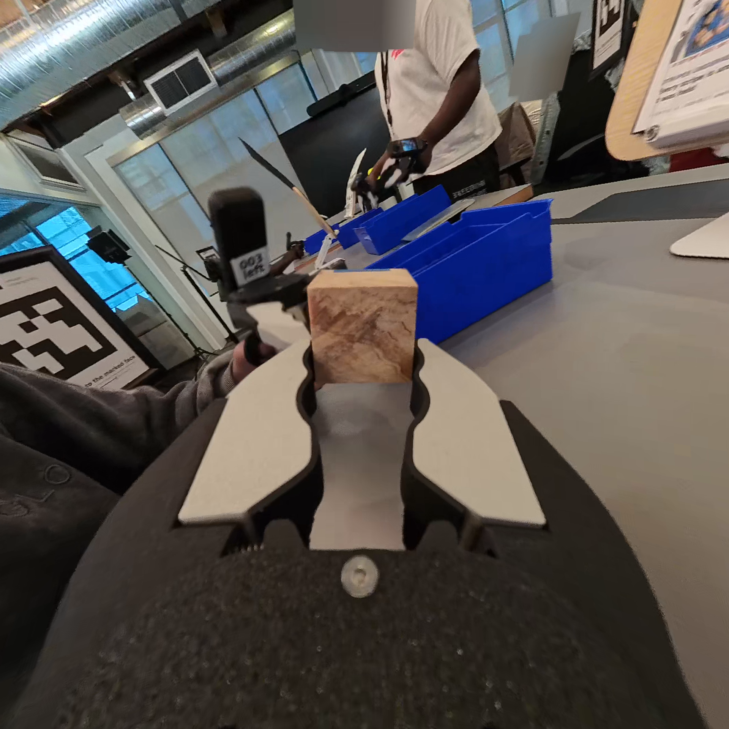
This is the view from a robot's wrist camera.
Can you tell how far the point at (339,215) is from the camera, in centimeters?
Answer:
380.7 centimeters.
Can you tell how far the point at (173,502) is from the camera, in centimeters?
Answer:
6.4 centimeters.
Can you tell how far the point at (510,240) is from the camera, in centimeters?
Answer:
37.7 centimeters.
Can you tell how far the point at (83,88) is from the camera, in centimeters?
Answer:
321.5 centimeters.
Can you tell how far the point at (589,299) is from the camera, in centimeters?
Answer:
35.0 centimeters.
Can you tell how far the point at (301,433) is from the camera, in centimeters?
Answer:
8.0 centimeters.
